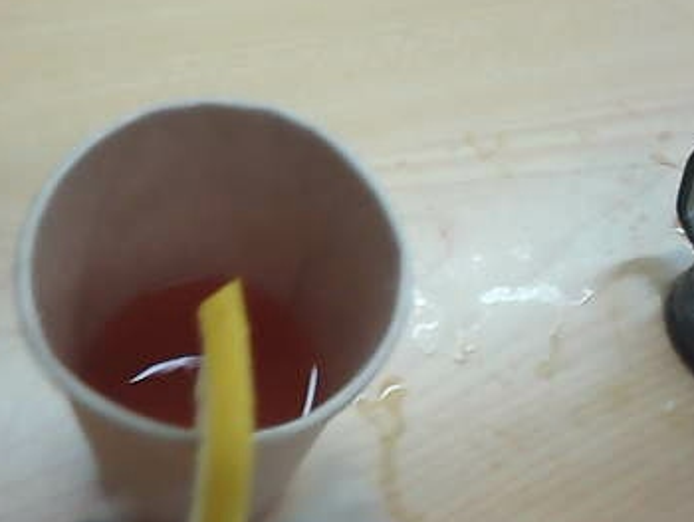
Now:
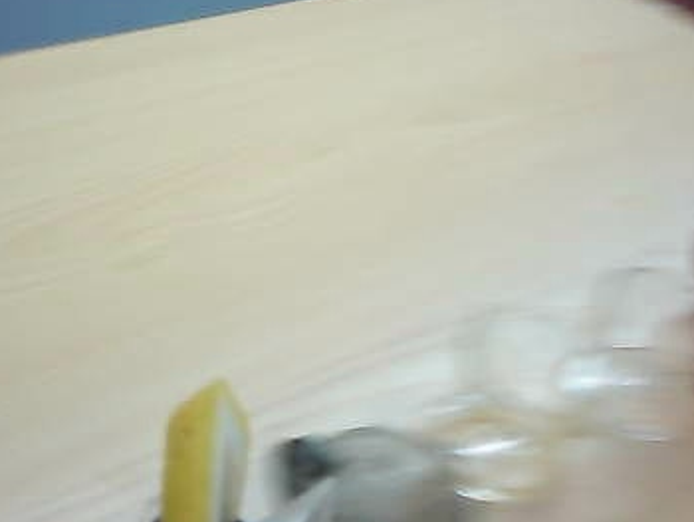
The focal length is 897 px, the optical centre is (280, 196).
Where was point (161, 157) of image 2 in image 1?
out of view
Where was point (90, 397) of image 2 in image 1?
[428, 61]
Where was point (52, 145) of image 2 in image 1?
out of view
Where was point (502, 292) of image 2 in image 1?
out of view
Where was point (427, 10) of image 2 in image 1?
out of view
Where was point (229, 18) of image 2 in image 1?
out of view
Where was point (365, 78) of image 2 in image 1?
out of view
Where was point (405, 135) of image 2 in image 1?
out of view
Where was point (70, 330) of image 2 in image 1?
out of view
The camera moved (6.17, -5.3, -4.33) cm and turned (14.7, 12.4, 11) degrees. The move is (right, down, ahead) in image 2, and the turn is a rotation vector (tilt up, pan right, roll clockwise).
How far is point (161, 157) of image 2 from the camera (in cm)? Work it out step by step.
Match in image 1: out of view, so can't triangulate
Estimated depth ≈ 54.4 cm
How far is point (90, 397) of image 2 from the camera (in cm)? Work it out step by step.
Match in image 1: (428, 61)
Lens distortion: small
With the camera's turn undone = (428, 61) rotated by (-14.7, -12.4, -11) degrees = (226, 285)
Parallax in x = 226 - 90 = 136 px
Pixels from centre = 226 - 280 = -54 px
Depth = (focal length × move right - pixels from centre × move ahead) / parallax = (897 × 6.17 - (-54) × (-4.33)) / 136 = (5534.49 - 233.82) / 136 = 5300.67 / 136 = 39.0 cm
